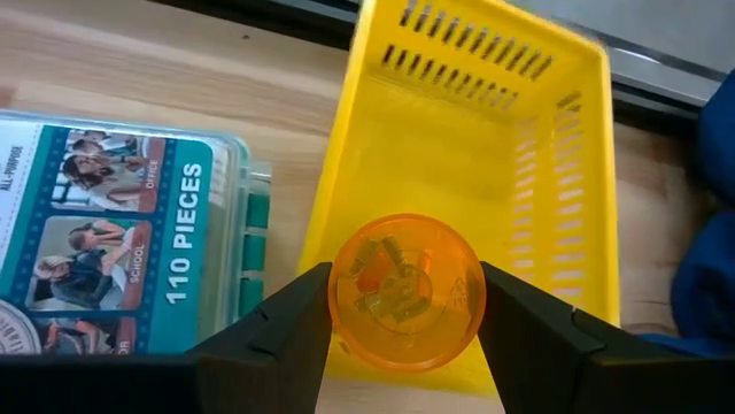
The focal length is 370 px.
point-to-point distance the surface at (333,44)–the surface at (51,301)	0.160m
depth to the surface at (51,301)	0.092m
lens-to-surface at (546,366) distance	0.067m
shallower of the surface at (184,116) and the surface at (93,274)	The surface at (93,274)
